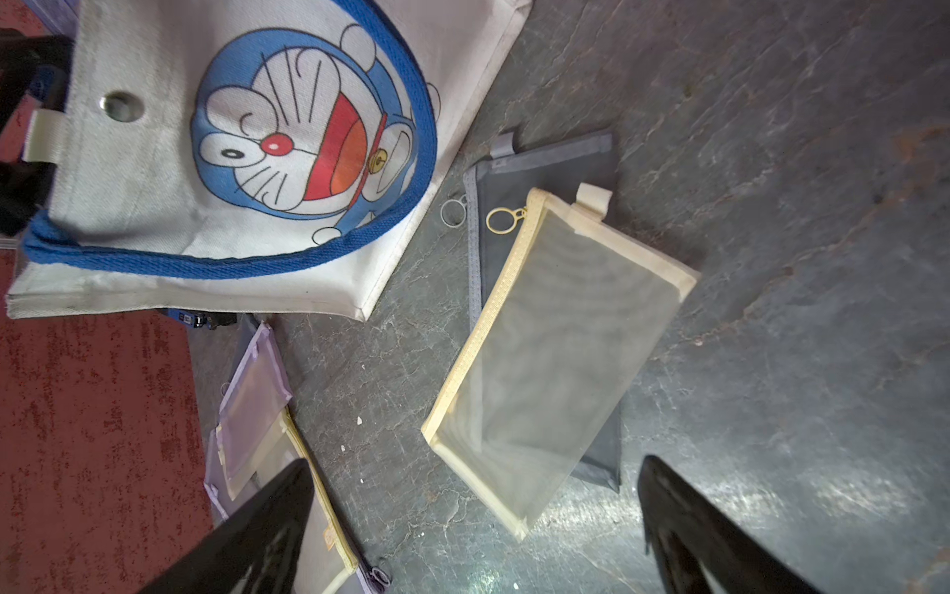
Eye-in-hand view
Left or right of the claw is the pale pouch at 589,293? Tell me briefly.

Looks like right.

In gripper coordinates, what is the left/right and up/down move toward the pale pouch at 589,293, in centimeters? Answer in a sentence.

Shift 8.5 cm right and 2.1 cm down.

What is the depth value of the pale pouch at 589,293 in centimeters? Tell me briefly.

Roughly 24.0 cm from the viewpoint.

